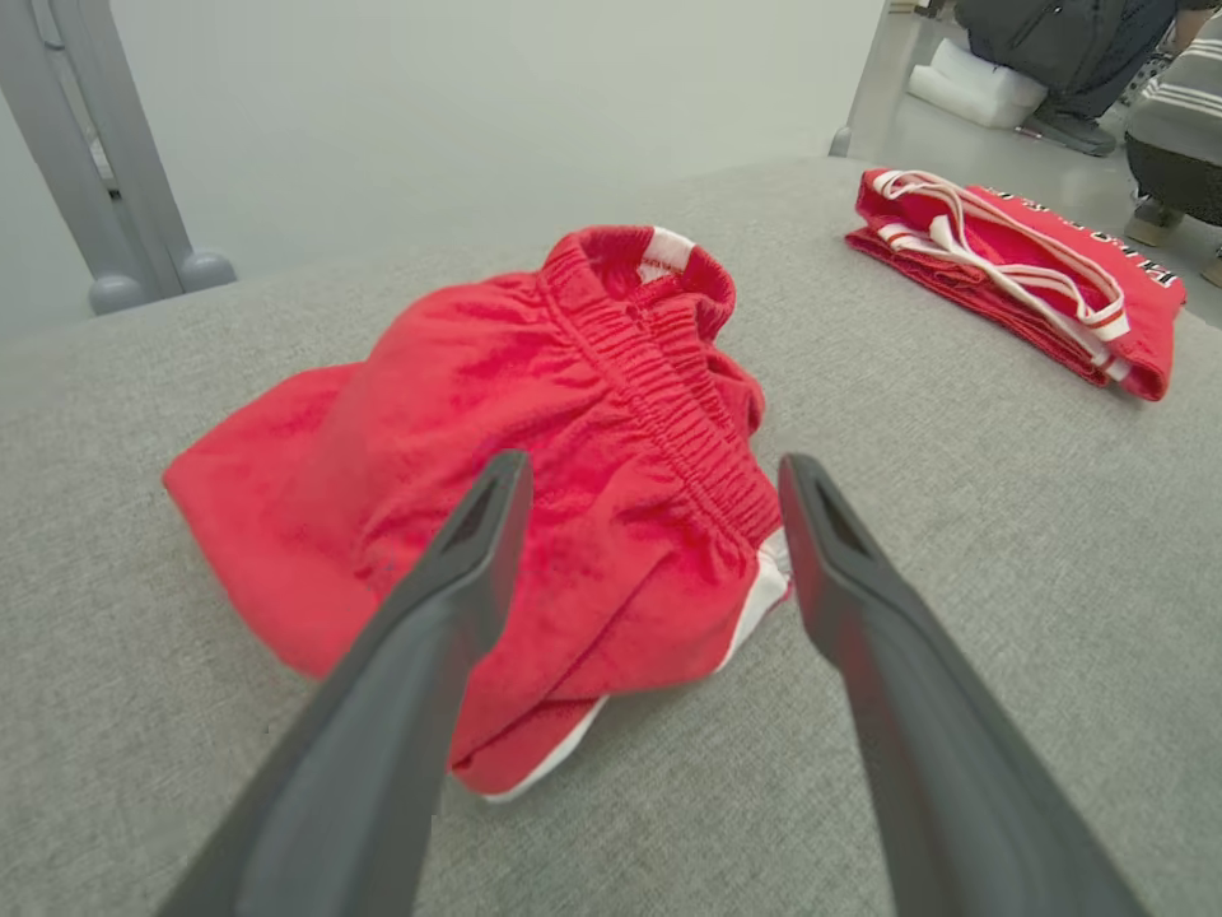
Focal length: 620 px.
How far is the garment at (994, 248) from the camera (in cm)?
33.1
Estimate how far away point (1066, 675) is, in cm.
19.8
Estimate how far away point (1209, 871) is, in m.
0.168
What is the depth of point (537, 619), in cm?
11.4
